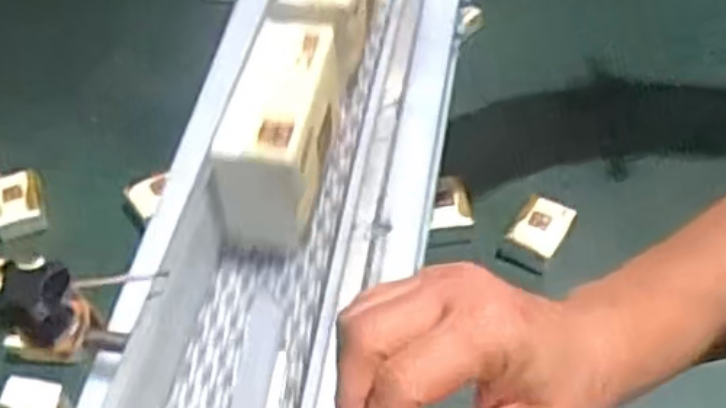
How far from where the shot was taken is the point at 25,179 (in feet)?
5.125

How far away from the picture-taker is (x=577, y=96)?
189.2cm

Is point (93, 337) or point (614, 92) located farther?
point (614, 92)

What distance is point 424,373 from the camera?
29.1cm

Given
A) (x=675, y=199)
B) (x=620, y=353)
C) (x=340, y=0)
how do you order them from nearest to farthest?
(x=620, y=353) < (x=340, y=0) < (x=675, y=199)

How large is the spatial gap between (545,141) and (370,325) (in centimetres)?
173.4

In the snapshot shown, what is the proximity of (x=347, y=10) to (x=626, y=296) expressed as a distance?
0.308m

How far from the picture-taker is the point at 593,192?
66.44 inches

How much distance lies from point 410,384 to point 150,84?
5.306 ft

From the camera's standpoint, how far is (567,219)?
5.300 feet

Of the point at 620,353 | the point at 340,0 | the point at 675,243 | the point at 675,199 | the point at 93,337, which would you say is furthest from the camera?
the point at 675,199

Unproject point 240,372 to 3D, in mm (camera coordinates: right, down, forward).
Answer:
(-70, 96, 500)

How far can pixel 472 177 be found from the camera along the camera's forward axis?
1999 millimetres

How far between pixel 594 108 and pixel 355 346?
1.697 meters

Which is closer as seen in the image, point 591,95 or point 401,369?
point 401,369

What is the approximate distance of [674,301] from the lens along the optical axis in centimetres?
34.6

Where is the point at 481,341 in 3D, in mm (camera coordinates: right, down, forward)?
(39, 46, 294)

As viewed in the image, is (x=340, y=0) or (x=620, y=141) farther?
(x=620, y=141)

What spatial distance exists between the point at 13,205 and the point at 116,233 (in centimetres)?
30.2

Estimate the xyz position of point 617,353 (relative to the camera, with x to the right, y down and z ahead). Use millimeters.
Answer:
(94, 56, 330)

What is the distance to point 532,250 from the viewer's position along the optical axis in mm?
1585

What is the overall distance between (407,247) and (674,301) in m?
1.052

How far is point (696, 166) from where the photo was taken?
170.6cm
